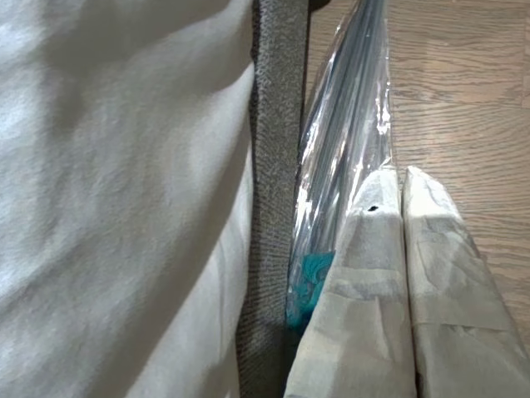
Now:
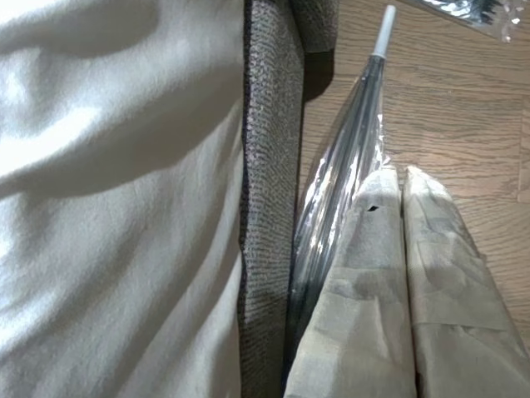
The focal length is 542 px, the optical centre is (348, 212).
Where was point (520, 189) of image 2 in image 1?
[524, 95]
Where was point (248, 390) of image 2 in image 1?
[260, 211]
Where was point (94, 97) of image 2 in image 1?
out of view
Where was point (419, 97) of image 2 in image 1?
[424, 6]
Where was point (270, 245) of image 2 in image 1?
[281, 91]
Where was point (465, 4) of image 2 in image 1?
out of view
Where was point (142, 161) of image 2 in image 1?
out of view
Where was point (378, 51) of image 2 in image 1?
out of view
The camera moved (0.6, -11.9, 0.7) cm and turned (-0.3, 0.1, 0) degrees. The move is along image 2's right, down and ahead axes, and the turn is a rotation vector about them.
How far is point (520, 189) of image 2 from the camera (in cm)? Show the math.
In image 1: (524, 95)
Lens distortion: small
With the camera's turn undone = (524, 95) rotated by (0.3, -0.1, 0) degrees = (523, 92)
Disparity in y = 92 - 189 = -97 px
Pixels from centre = 92 - 212 = -120 px
Depth = (focal length * move down - pixels from centre * move ahead) / disparity = (542 * (-11.9) - (-120) * 0.7) / (-97) = (-6449.8 - (-84)) / (-97) = -6365.8 / (-97) = 65.6 cm
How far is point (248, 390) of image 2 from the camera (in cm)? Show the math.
In image 1: (260, 211)
Lens distortion: small
With the camera's turn undone = (260, 211) rotated by (0.3, -0.1, 0) degrees = (259, 208)
Disparity in y = 208 - 390 = -182 px
Pixels from centre = 208 - 212 = -4 px
Depth = (focal length * move down - pixels from centre * move ahead) / disparity = (542 * (-11.9) - (-4) * 0.7) / (-182) = (-6449.8 - (-2.8)) / (-182) = -6447 / (-182) = 35.4 cm
